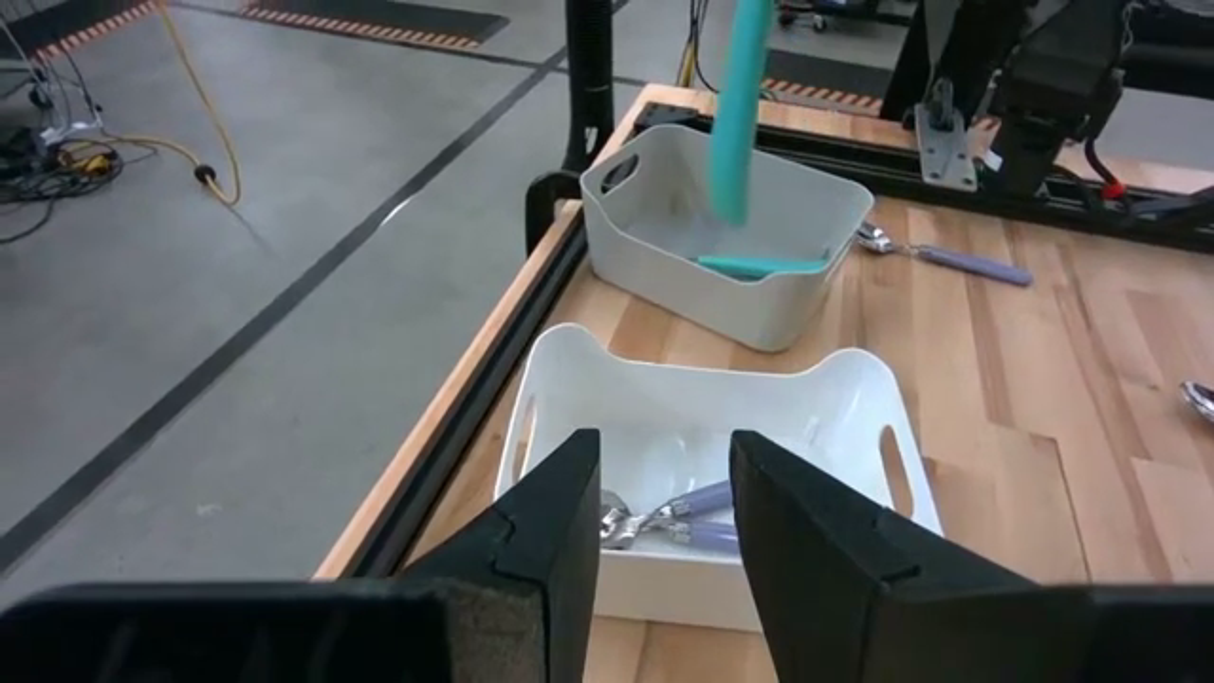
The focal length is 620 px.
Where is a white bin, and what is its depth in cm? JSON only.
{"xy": [651, 224], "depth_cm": 54.4}
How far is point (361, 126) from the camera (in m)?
2.443
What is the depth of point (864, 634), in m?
0.061
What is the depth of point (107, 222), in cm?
195.3
